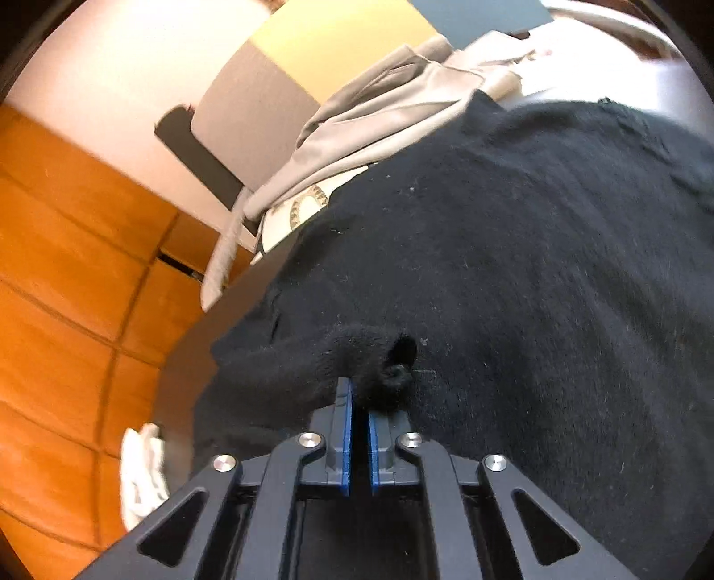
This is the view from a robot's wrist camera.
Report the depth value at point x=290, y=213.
roughly 580 millimeters
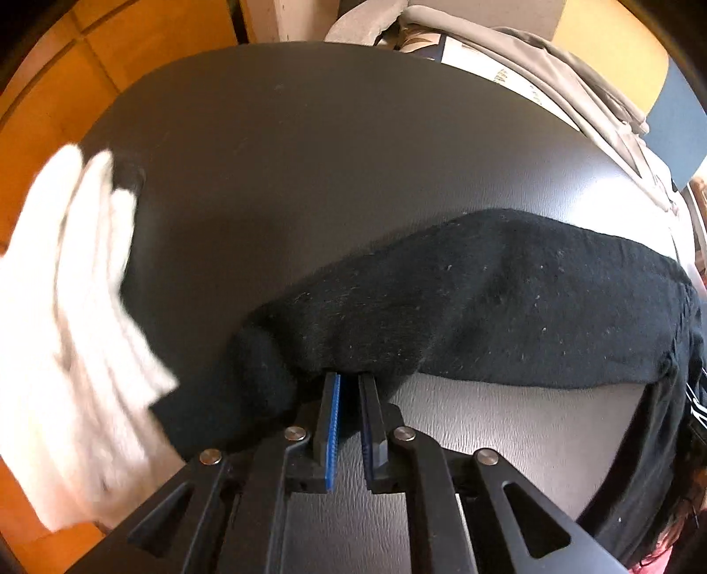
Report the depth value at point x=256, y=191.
roughly 139 millimeters
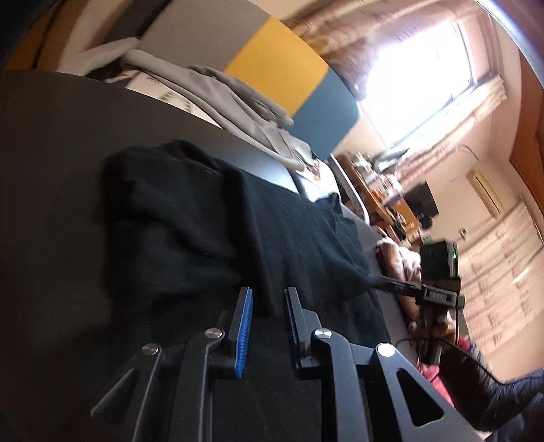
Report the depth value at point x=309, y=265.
roughly 240 millimeters
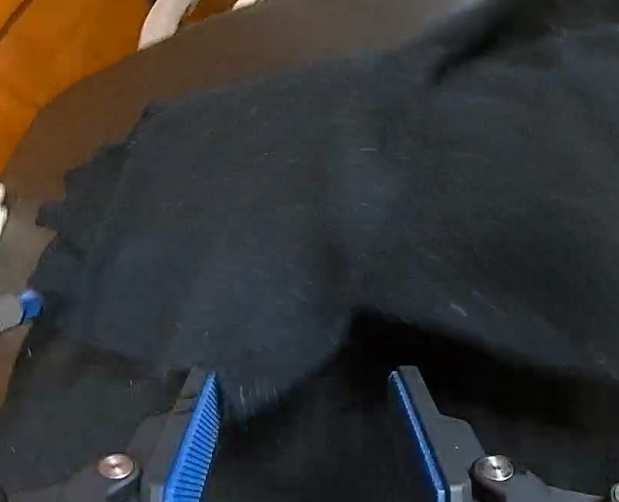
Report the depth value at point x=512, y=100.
roughly 151 millimeters
